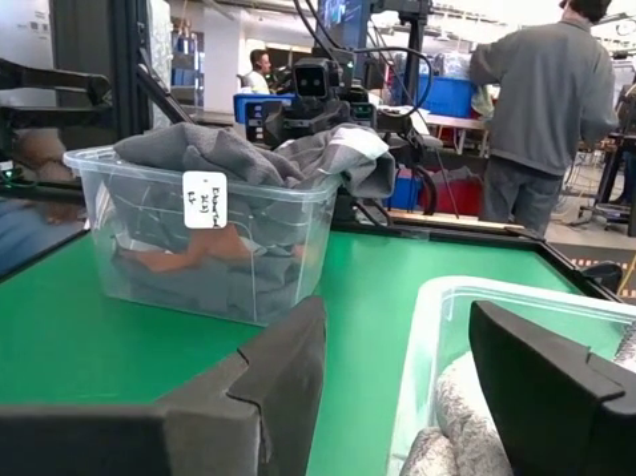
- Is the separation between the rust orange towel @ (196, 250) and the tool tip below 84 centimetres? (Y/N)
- Y
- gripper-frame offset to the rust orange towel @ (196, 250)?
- 16.3 centimetres to the left; 10.0 centimetres down; 29.2 centimetres forward
